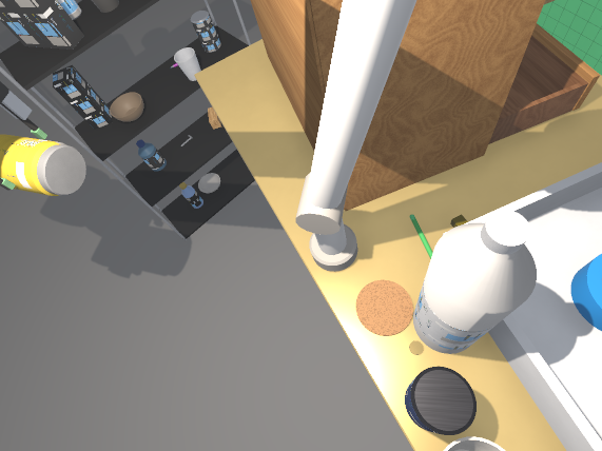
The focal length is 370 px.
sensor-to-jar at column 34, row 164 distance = 21 inches.
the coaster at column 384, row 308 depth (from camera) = 22 inches.
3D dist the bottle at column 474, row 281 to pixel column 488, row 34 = 12 inches.
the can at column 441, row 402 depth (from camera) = 16 inches.
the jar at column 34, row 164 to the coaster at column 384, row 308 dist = 22 inches.
